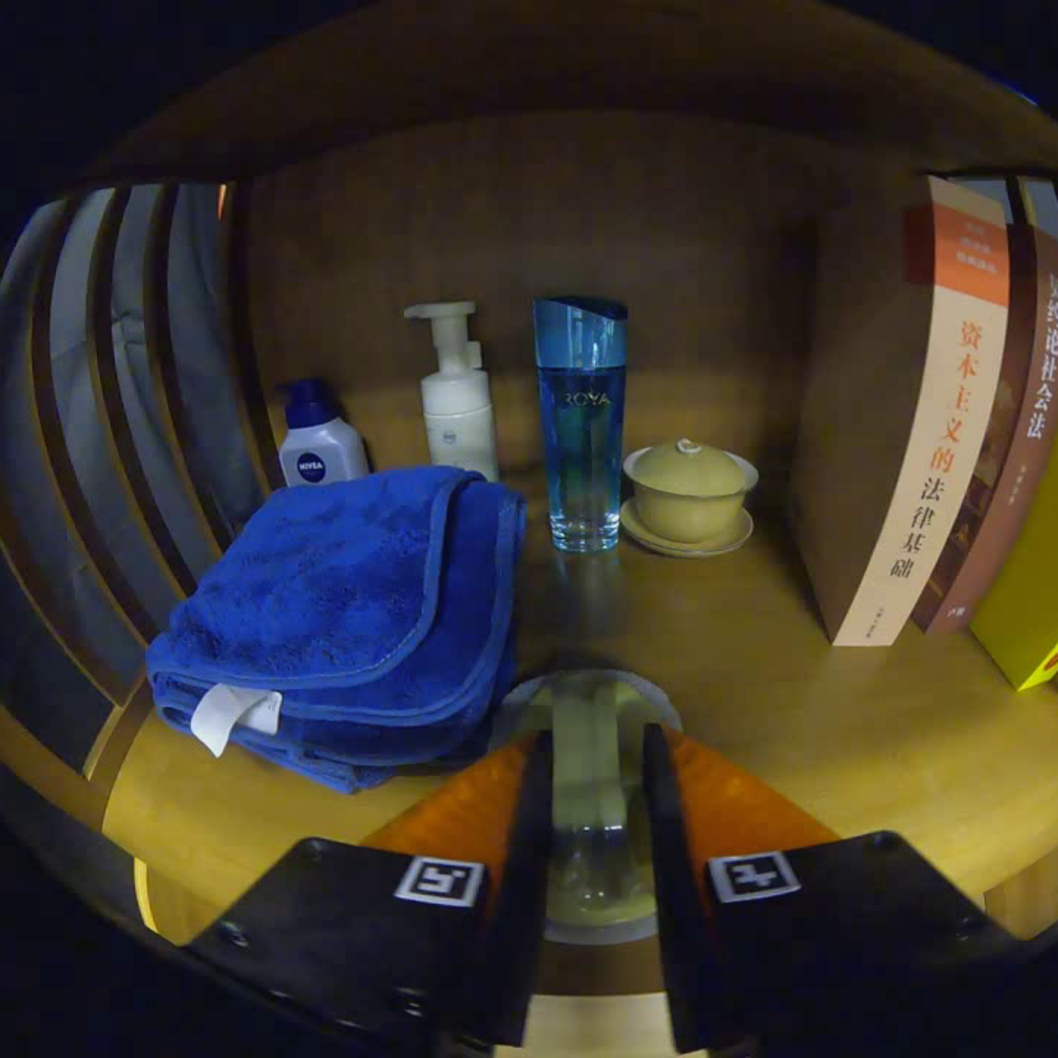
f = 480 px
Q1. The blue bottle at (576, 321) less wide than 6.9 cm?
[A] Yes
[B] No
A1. A

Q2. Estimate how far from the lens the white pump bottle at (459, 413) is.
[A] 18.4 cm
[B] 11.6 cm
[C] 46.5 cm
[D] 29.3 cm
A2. D

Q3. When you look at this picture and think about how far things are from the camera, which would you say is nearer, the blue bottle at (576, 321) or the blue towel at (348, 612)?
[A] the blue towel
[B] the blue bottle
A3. A

